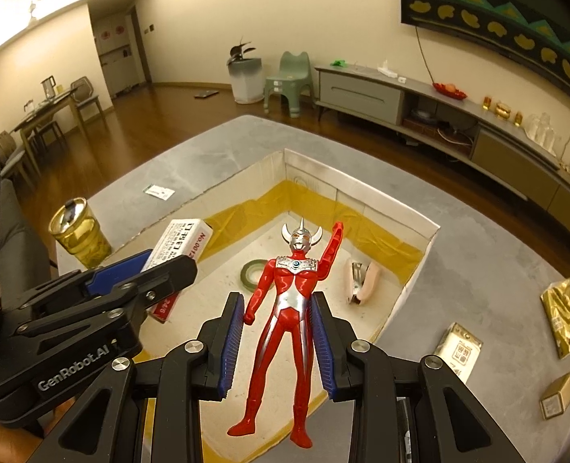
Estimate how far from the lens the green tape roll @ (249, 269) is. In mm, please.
~327 mm

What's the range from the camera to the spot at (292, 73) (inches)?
~69.1 in

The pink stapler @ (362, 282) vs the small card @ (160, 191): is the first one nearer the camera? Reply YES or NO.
YES

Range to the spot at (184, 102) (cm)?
~256.0 cm

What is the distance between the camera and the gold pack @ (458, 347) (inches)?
~8.3 in

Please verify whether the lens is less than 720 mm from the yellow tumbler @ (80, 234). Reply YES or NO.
YES

